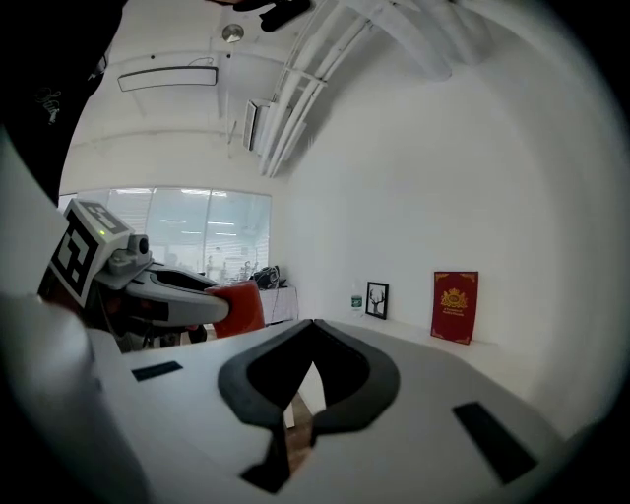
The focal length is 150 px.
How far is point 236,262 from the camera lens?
2399 mm

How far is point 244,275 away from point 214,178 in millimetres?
1824

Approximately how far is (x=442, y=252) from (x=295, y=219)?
1.882 meters

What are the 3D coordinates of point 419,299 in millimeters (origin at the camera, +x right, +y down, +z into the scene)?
(485, 238, 589)

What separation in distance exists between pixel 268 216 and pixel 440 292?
2.700 meters

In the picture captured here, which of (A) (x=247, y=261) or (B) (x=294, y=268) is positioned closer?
(B) (x=294, y=268)

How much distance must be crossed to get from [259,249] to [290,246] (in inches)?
26.85

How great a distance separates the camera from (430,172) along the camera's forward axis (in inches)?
21.17

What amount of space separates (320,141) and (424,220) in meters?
1.551

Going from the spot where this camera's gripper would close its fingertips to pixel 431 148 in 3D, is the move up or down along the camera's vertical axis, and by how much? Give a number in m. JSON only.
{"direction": "up", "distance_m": 0.525}

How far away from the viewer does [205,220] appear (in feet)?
7.135

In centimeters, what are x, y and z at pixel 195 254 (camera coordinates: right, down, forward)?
(-199.9, 9.7, 208.0)

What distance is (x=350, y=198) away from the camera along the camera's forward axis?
106.7cm

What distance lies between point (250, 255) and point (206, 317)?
261.6 centimetres

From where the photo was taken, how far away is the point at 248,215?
8.260 ft

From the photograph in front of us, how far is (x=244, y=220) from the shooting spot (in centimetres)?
248.7

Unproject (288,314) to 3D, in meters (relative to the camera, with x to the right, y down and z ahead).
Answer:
(-0.377, 0.935, 1.987)

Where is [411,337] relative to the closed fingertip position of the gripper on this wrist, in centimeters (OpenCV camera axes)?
(40.9, 31.7, 39.5)

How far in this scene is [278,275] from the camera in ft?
6.873

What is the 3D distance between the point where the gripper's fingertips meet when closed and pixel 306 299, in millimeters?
1736

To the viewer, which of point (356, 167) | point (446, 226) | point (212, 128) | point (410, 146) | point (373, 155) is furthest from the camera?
point (212, 128)

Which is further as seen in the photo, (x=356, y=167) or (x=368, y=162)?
(x=356, y=167)

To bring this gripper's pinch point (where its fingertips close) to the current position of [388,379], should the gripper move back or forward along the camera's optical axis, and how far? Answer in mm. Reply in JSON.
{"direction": "back", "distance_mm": 63}

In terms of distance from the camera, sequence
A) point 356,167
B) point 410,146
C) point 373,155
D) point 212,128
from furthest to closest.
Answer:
point 212,128, point 356,167, point 373,155, point 410,146

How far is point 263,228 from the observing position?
103.37 inches

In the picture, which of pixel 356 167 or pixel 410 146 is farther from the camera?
pixel 356 167

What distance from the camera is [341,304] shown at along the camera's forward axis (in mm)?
1137
